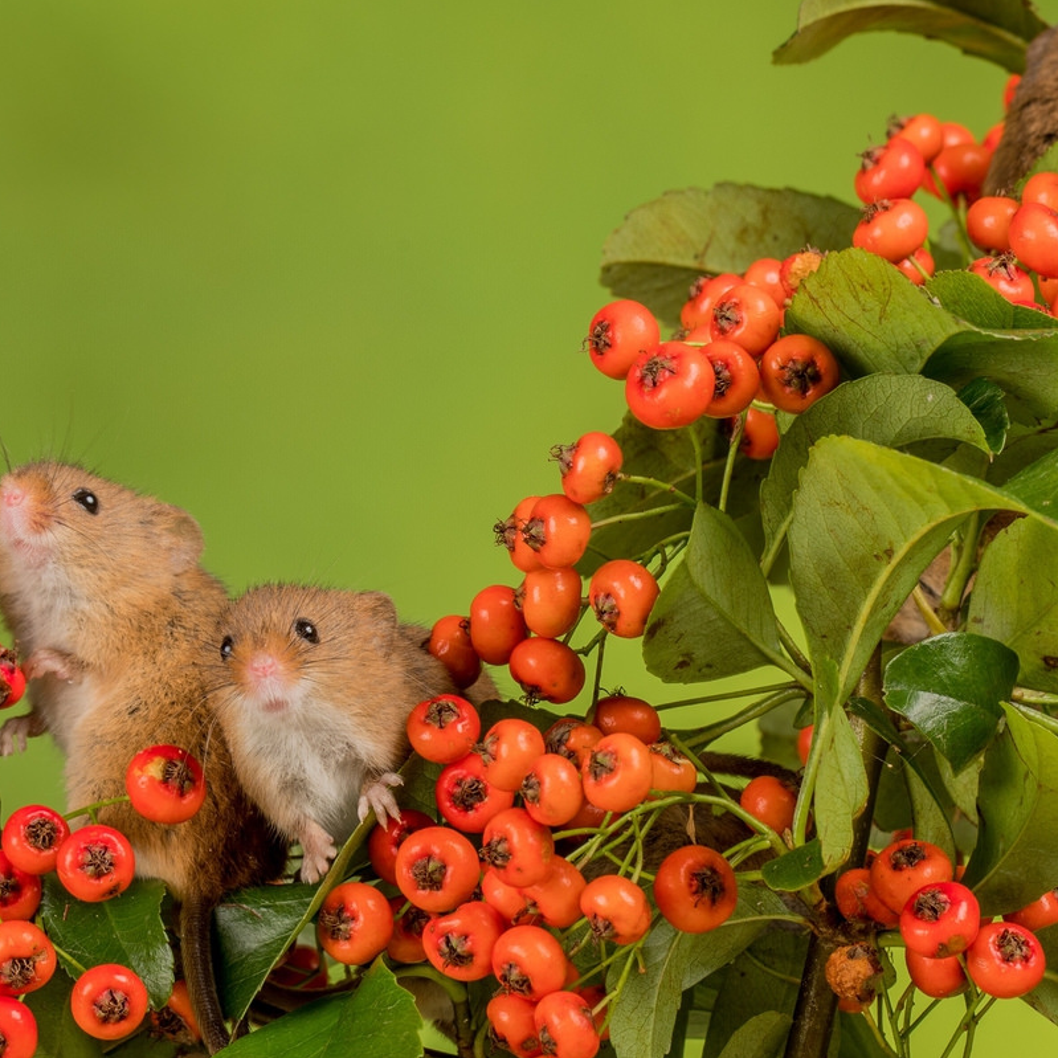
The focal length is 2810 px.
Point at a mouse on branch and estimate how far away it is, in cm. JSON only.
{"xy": [130, 682], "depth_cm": 24.6}
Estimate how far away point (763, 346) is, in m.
0.228
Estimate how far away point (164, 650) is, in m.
0.247
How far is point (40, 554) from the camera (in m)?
0.245
